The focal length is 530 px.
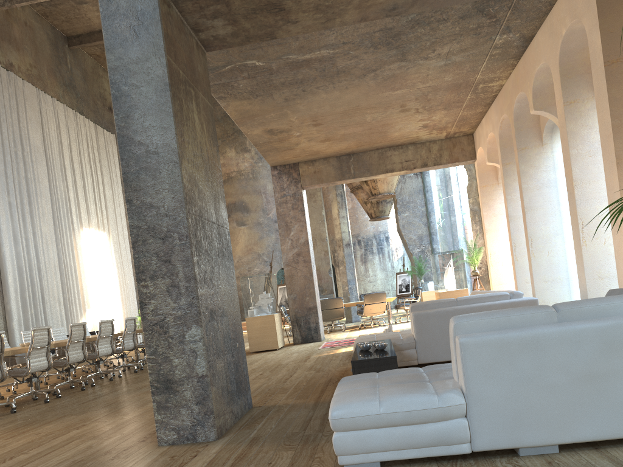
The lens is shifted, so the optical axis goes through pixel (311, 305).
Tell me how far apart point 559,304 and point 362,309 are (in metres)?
11.2

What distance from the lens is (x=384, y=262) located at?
24673 mm

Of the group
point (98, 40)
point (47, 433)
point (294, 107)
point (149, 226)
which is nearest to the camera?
point (149, 226)

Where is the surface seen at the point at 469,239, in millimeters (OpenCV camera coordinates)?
(8752, -3688, 29641)

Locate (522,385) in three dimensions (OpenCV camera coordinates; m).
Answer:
(1.03, 0.39, 2.61)

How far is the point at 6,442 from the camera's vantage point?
4.74m

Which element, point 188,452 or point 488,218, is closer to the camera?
point 188,452

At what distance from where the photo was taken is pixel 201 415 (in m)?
3.80

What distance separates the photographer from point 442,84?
7983 millimetres

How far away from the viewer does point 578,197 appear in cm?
616

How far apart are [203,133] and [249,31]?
100 cm

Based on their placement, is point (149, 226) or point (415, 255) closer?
point (149, 226)

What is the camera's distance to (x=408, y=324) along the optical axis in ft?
43.3

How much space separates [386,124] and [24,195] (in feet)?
37.1

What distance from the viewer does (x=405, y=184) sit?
17.5m

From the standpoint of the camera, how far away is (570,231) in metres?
27.6

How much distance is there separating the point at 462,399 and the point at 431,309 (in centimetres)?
335

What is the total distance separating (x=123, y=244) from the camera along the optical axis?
21.5 m

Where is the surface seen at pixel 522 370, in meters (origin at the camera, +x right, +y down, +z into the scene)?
(1.03, 0.31, 2.61)

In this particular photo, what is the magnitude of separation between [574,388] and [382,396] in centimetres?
92

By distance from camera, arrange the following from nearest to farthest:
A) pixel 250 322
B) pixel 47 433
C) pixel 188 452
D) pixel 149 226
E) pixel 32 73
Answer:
pixel 188 452 < pixel 149 226 < pixel 47 433 < pixel 250 322 < pixel 32 73

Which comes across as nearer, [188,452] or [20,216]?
[188,452]

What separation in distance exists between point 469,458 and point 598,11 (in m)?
4.68
